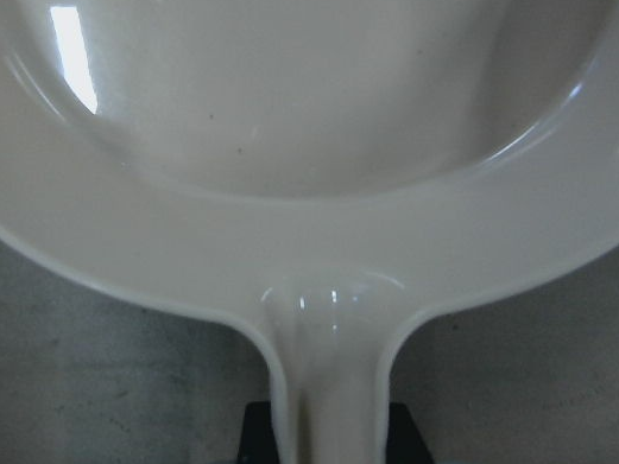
Comparing how far the spot at (390, 331) and the spot at (541, 69) are from the camera, the nearer is the spot at (390, 331).
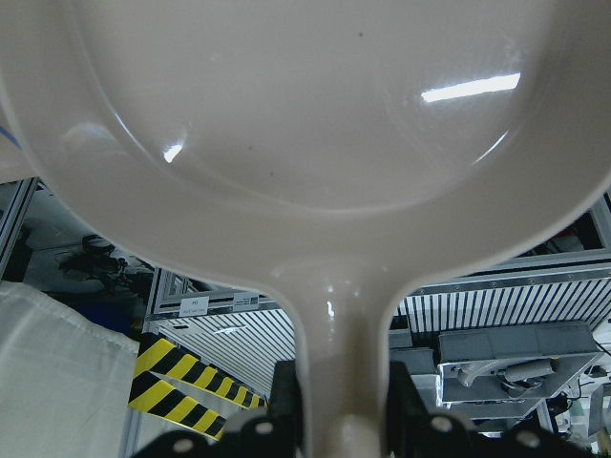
Comparing how far the spot at (495, 248) and the spot at (463, 212) are from the camera, the nearer is the spot at (495, 248).
